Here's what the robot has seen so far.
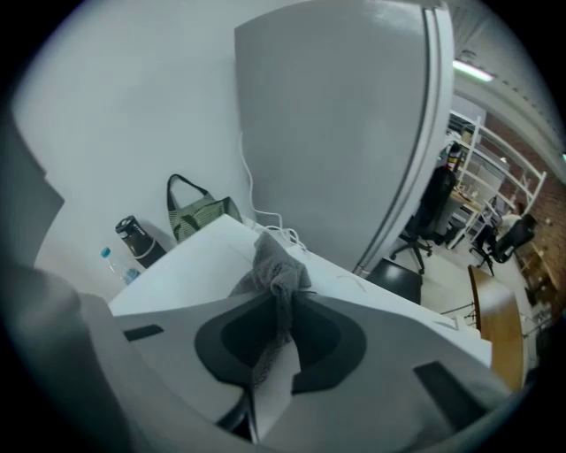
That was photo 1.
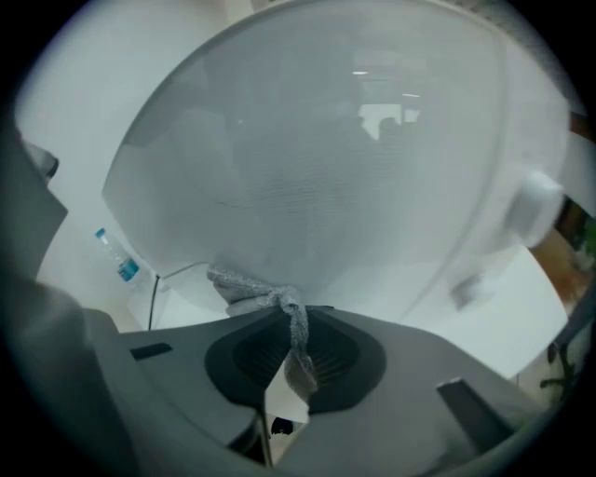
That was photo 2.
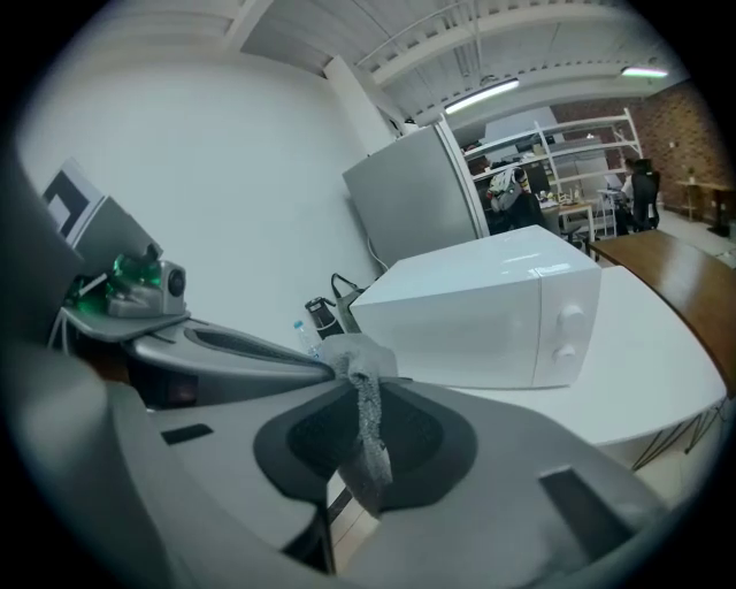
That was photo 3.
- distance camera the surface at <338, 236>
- Estimated at 869 mm.
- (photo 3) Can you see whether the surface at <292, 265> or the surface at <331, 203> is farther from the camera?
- The surface at <331, 203> lies farther out.
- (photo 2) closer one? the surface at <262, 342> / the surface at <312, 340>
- It looks like the surface at <262, 342> is nearer.
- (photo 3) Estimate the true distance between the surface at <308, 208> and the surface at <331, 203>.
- Just about 165 mm.
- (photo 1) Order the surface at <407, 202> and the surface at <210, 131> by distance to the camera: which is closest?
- Looks like the surface at <407, 202>.
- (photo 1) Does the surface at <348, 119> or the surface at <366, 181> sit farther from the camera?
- It's the surface at <366, 181>.
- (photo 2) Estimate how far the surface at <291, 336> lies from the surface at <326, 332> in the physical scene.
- Somewhere around 35 mm.
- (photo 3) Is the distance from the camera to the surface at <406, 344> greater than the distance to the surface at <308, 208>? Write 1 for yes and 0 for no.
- 0
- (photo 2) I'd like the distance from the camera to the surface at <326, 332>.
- Approximately 76 mm.
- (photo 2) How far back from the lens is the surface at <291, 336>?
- The depth is 95 mm.
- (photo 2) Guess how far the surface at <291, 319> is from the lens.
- Roughly 96 mm.
